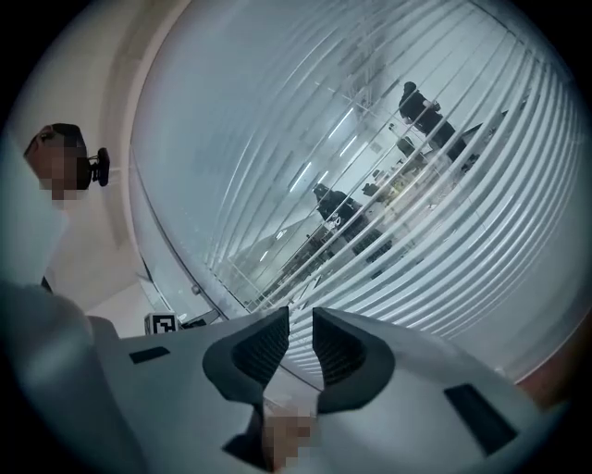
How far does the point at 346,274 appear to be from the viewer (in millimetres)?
197

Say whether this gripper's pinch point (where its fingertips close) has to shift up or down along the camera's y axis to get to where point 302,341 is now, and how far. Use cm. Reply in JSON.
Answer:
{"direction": "down", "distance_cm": 19.8}

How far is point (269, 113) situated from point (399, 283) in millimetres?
311

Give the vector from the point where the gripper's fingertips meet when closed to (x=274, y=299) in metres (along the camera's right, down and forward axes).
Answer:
(-0.042, 0.084, 0.181)

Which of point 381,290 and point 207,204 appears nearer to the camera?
point 381,290

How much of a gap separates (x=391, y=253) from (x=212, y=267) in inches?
16.32

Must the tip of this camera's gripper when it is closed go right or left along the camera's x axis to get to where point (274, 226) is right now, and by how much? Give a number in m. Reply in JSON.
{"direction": "left", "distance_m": 0.031}

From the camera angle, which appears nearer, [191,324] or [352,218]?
[352,218]

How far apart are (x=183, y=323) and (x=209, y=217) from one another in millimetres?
264

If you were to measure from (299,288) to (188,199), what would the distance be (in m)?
0.353

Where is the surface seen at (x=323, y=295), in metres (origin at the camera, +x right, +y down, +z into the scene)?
(0.045, 0.101, 0.226)

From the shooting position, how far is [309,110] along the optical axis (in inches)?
5.82

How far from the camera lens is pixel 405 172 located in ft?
0.421

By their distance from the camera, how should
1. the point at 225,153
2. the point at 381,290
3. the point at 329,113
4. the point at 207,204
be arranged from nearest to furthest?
1. the point at 329,113
2. the point at 381,290
3. the point at 225,153
4. the point at 207,204

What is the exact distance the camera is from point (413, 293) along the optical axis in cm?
15.7

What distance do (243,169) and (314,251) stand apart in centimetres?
18.0

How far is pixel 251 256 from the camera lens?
10.80 inches

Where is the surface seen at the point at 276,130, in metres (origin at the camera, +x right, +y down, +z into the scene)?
(-0.030, -0.156, 0.174)

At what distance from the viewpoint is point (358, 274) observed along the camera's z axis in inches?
7.44

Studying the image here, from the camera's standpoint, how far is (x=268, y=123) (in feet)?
0.572

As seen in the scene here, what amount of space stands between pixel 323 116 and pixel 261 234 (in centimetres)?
20.6

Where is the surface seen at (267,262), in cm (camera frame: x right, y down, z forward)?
(-5.5, 4.9, 26.0)

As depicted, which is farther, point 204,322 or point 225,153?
point 204,322

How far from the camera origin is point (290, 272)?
244 millimetres

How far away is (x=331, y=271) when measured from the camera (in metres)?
0.207

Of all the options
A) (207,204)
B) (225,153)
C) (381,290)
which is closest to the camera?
(381,290)

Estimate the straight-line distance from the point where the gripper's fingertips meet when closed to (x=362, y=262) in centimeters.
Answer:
12.5
